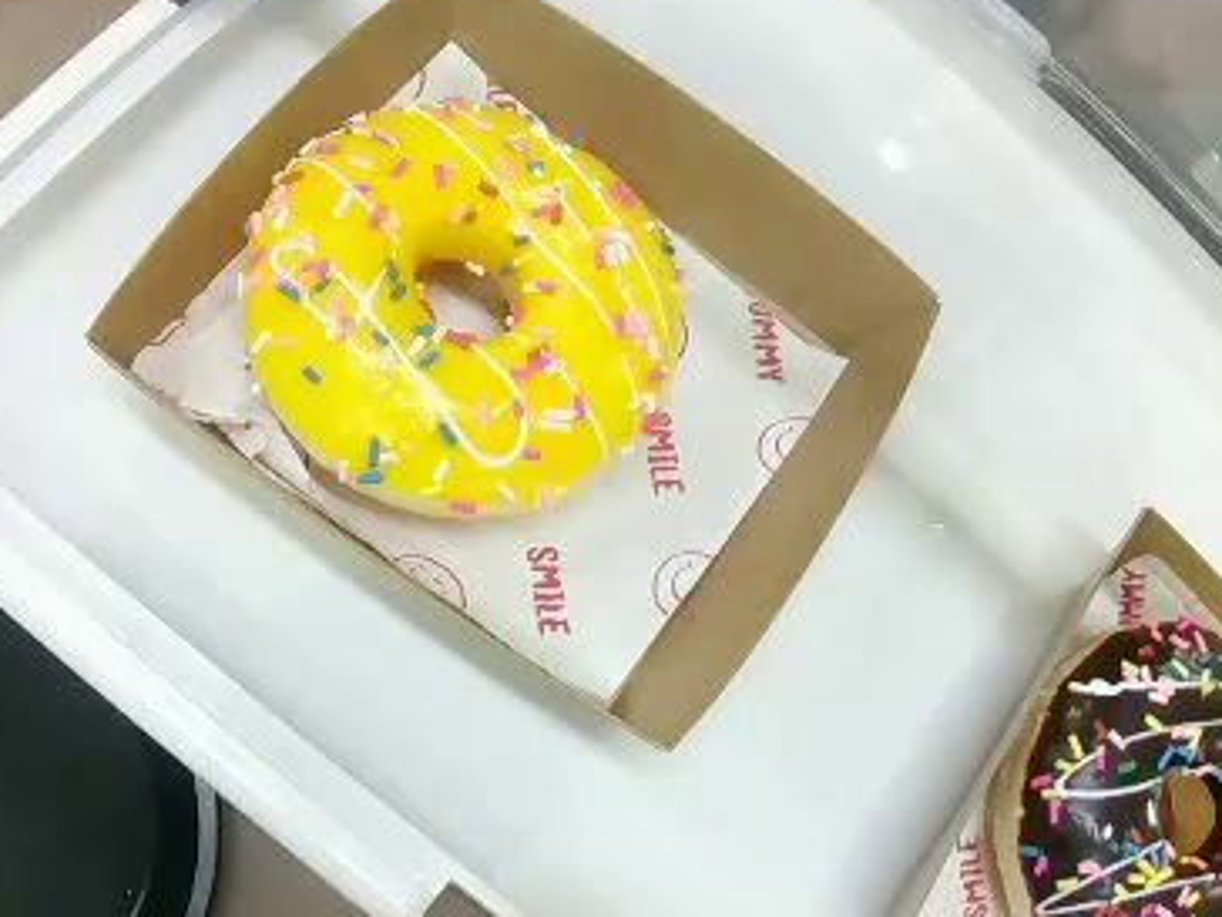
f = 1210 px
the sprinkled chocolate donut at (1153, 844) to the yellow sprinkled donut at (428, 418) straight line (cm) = 18.4
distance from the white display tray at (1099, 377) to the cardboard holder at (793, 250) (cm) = 10.7
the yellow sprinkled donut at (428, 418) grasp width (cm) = 8.9
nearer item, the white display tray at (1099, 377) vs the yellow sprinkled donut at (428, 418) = yellow sprinkled donut
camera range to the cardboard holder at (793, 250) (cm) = 26.6
